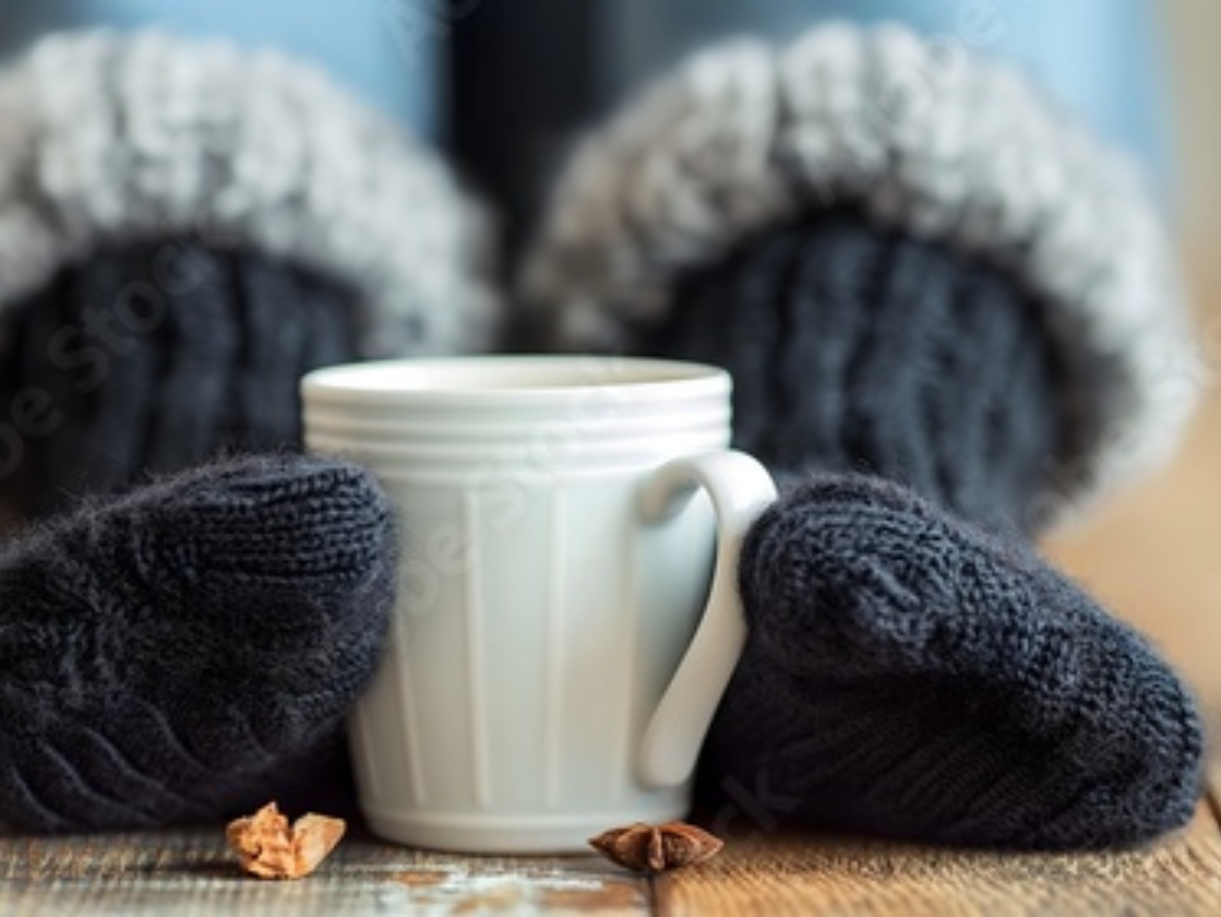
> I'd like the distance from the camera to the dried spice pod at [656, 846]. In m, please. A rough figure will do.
approximately 0.69 m
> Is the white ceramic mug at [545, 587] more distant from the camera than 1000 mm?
no
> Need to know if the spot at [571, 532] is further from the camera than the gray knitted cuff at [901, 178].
no
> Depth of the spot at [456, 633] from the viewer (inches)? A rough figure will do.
approximately 28 in
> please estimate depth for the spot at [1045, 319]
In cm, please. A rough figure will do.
approximately 84 cm
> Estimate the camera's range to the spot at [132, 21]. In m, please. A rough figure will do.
approximately 0.82 m
